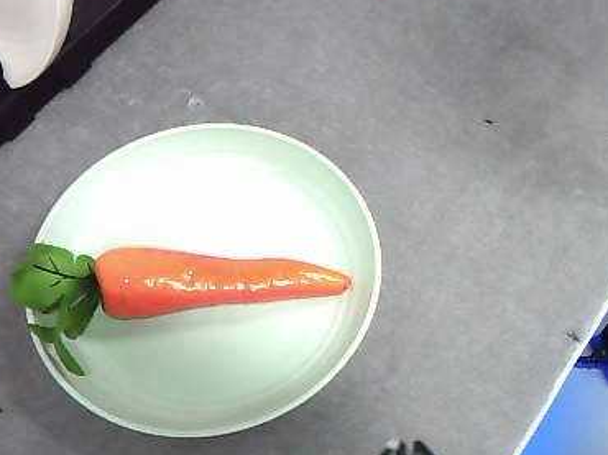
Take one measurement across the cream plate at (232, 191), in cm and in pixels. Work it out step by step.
Physical size ≈ 19.0 cm
Opposite edges: (207, 125), (207, 434)
Size in pixels = 434 - 125 = 309 px
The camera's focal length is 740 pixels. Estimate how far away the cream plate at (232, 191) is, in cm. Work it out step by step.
Depth = focal length × physical size / size in pixels = 740 × 19.0 / 309 = 45.5 cm
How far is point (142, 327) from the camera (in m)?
0.439
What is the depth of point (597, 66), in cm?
52.0
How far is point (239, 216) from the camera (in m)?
0.458
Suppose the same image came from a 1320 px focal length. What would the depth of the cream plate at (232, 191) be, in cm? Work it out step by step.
Depth = focal length × physical size / size in pixels = 1320 × 19.0 / 309 = 81.2 cm
